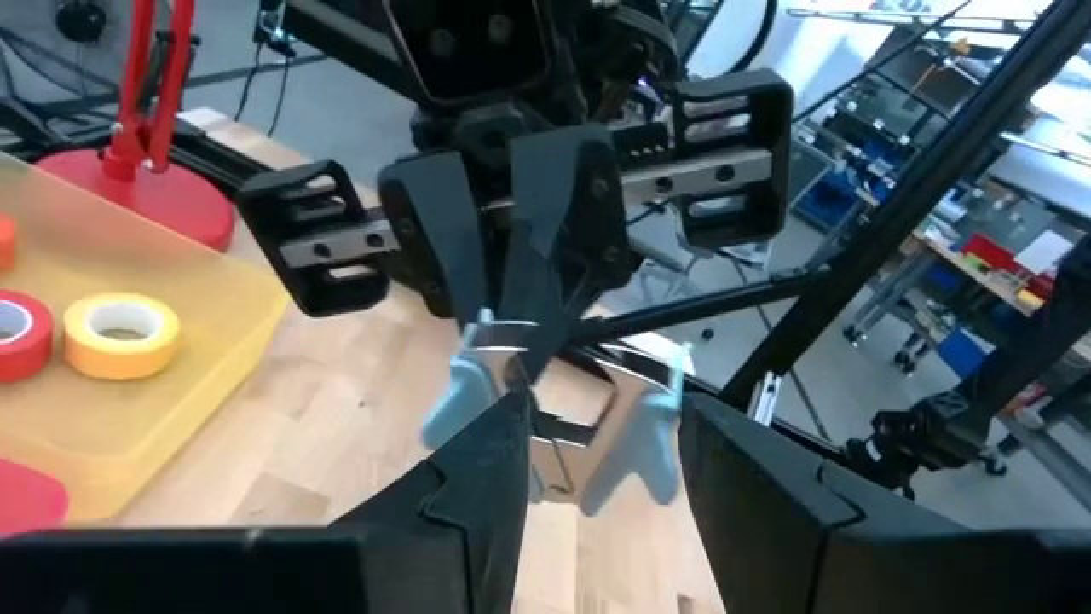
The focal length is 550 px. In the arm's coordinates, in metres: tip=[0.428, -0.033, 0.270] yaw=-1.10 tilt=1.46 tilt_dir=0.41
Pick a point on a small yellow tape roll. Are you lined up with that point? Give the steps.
Small yellow tape roll: at (130, 352)
Where the gripper would land if lowered straight down: (600, 410)
Gap right in the picture ≈ -0.196 m
Gap up in the picture ≈ 0.212 m
Picture right, in the arm's axes = (cos(yaw), sin(yaw)) = (cos(-1.10), sin(-1.10)) = (0.454, -0.891)
Picture up, in the arm's axes = (-sin(yaw), cos(yaw)) = (0.891, 0.454)
Move = gap right * picture right + gap up * picture up = -0.196 * (0.454, -0.891) + 0.212 * (0.891, 0.454) = (0.100, 0.271) m
Target = tip + move = (0.428, -0.033) + (0.100, 0.271) = (0.528, 0.238) m
Length of the move = sqrt(0.100^2 + 0.271^2) = 0.289 m
Lined up (within 0.02 m)? 0.289 >= 0.02, so no
